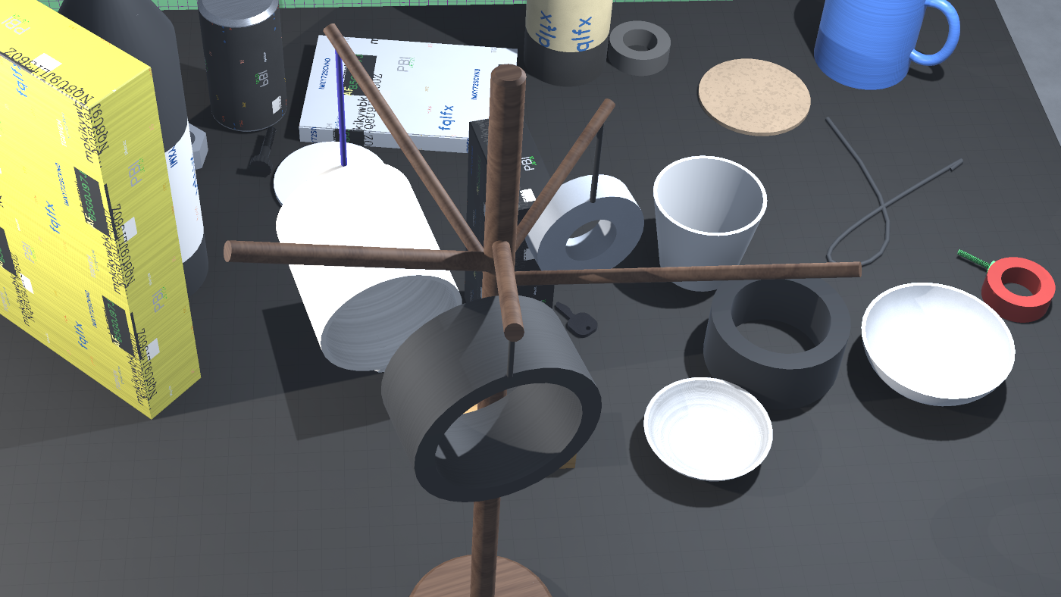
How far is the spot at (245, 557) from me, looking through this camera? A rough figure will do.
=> 4ft.
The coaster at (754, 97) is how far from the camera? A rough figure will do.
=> 5ft.
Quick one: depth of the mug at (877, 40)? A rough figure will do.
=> 5ft.
